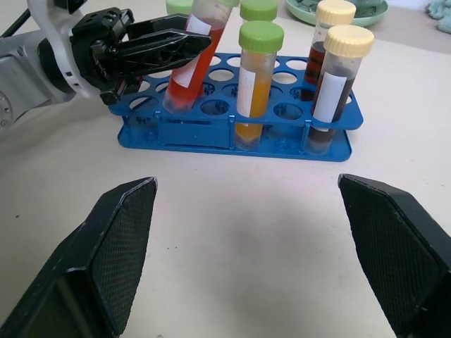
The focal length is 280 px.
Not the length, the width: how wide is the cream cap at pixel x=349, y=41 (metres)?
For the cream cap at pixel x=349, y=41, the width is 0.034 m.
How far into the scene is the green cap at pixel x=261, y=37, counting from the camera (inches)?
In this image, the depth of the green cap at pixel x=261, y=37 is roughly 7.8 in.
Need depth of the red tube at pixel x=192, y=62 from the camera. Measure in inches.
In this image, the depth of the red tube at pixel x=192, y=62 is roughly 8.8 in.
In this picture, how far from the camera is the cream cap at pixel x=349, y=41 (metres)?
The distance from the camera to the cream cap at pixel x=349, y=41 is 0.200 m.
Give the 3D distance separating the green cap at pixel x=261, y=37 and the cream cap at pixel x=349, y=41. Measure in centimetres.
The Euclidean distance from the green cap at pixel x=261, y=37 to the cream cap at pixel x=349, y=41 measures 6.4 cm.
